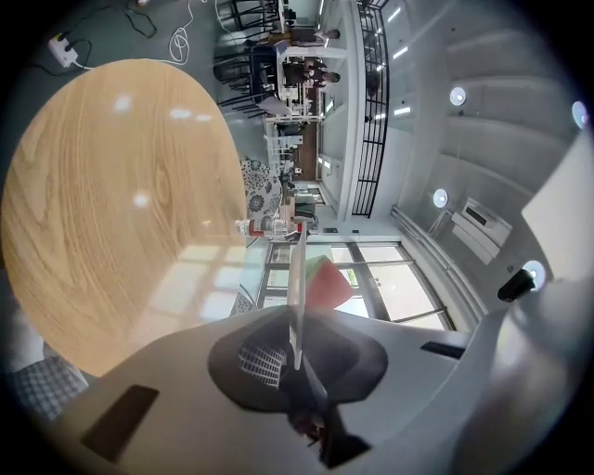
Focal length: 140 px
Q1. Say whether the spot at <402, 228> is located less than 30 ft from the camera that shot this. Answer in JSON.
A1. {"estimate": true}

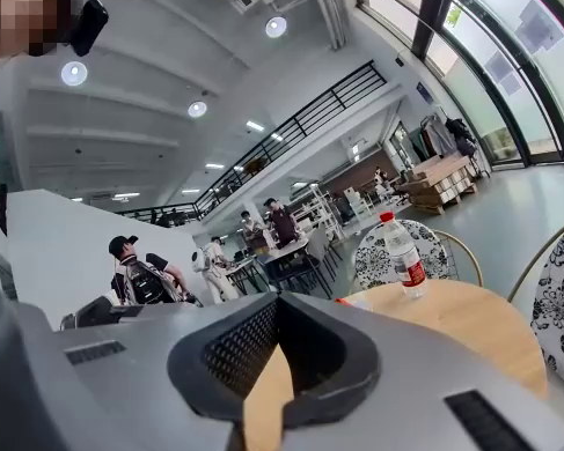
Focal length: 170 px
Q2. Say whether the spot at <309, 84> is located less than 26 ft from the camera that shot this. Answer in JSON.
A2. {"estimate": true}

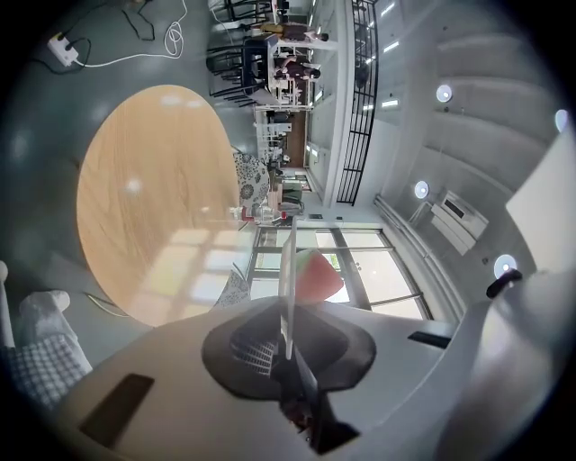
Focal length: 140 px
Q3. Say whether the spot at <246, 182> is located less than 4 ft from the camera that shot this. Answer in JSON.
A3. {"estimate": true}

